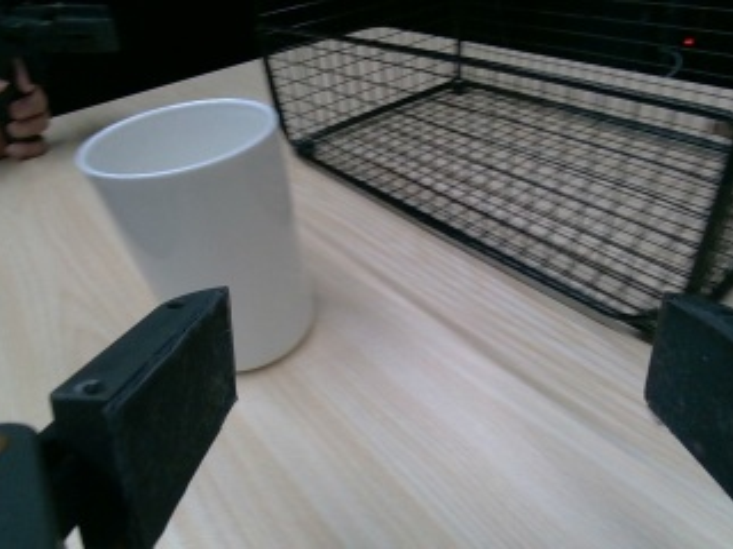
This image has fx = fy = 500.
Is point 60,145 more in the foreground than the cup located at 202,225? No
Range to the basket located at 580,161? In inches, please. 14.2 inches
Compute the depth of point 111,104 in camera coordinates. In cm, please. 58.0 centimeters
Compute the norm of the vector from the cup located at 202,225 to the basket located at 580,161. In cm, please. 29.1 centimeters
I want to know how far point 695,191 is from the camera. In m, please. 0.314 meters
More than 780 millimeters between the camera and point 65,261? No
